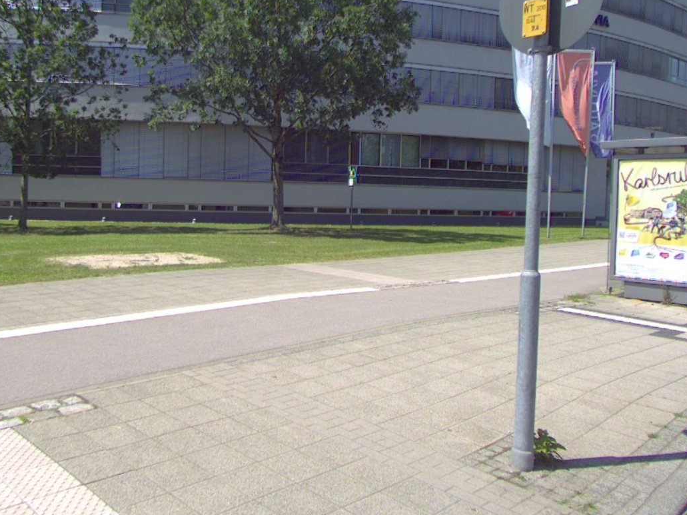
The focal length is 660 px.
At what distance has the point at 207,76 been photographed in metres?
19.6

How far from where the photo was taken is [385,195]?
35282 millimetres

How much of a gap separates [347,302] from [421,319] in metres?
1.23

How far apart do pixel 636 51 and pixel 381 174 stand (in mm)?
20127

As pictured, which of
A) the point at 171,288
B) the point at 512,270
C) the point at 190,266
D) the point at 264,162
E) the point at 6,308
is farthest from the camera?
the point at 264,162

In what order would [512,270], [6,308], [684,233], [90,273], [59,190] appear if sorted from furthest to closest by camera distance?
1. [59,190]
2. [512,270]
3. [684,233]
4. [90,273]
5. [6,308]

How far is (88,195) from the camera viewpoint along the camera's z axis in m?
30.2

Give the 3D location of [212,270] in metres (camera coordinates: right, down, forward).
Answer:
(-2.21, 0.21, 10.97)

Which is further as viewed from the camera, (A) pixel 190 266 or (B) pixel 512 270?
(B) pixel 512 270

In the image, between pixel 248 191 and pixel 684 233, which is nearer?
pixel 684 233

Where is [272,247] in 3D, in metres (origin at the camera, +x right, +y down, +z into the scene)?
(-1.68, -0.23, 15.54)

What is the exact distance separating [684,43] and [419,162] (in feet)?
79.6

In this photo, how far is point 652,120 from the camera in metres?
46.0

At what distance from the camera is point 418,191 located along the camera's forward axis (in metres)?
36.2

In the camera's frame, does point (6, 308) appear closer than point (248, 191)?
Yes

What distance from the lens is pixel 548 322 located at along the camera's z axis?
8.12 m

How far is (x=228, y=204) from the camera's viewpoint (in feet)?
105

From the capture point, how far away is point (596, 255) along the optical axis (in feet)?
58.7

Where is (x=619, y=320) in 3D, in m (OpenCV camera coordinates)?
(3.26, 0.70, 8.66)

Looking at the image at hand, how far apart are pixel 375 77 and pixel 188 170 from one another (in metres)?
13.8

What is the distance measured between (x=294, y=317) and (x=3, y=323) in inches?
121

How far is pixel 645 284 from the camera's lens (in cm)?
1079

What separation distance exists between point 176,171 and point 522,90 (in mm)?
15903
